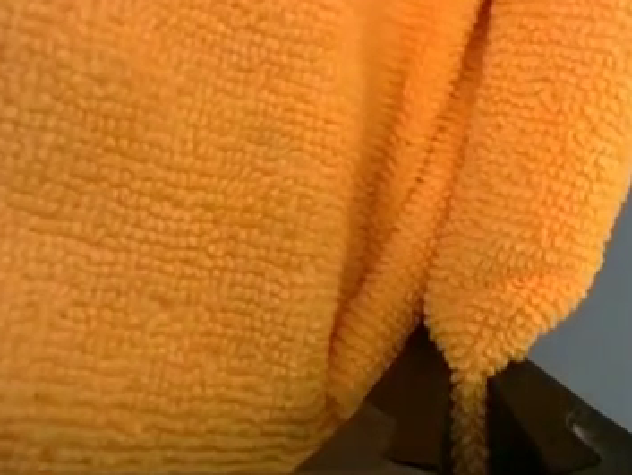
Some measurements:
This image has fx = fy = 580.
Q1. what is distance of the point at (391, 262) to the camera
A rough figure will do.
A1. 0.11 m

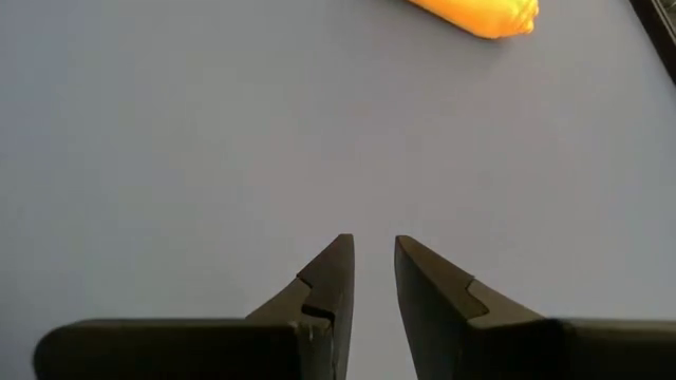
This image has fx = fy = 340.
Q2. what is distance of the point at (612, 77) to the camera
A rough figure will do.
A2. 0.43 m

